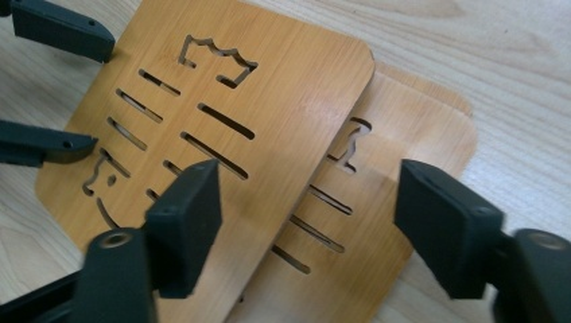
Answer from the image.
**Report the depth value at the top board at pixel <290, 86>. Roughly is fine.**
11 cm

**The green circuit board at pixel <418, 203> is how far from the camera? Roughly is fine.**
not visible

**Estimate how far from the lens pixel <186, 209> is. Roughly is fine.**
7 cm

